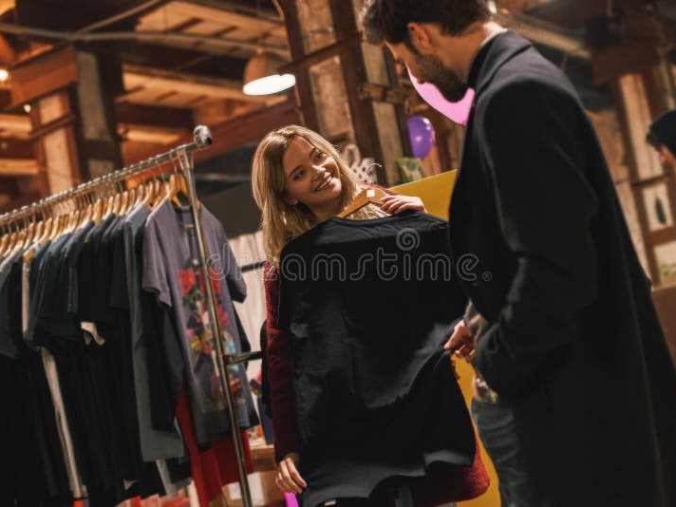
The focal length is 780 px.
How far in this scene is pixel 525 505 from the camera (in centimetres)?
152

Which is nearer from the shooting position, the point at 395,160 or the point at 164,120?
the point at 395,160

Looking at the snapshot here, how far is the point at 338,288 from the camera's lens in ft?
7.25

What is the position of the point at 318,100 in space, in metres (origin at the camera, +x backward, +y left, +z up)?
(-4.87, 0.12, 0.95)

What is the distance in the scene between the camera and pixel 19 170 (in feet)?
36.3

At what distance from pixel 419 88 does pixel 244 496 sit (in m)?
1.69

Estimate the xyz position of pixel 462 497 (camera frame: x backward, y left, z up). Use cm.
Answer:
(-208, -33, -65)

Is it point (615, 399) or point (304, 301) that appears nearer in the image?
point (615, 399)

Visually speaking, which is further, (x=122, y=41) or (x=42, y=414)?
(x=122, y=41)

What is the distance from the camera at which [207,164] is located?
12278 mm

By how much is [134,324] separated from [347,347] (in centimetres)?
128

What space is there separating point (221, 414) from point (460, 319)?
4.52ft

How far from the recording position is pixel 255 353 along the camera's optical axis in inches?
110

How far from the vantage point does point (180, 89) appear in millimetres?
9056

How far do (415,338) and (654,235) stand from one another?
746 cm

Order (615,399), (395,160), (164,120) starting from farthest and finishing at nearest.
(164,120) → (395,160) → (615,399)

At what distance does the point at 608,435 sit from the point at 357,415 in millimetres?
840

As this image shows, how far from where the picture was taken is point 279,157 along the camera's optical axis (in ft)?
7.77

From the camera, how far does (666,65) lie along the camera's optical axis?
875 cm

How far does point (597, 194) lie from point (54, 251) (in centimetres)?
261

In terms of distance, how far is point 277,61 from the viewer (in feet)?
20.6

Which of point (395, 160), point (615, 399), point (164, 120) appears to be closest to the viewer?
point (615, 399)

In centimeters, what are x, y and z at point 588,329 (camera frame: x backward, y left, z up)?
(-139, -45, -14)
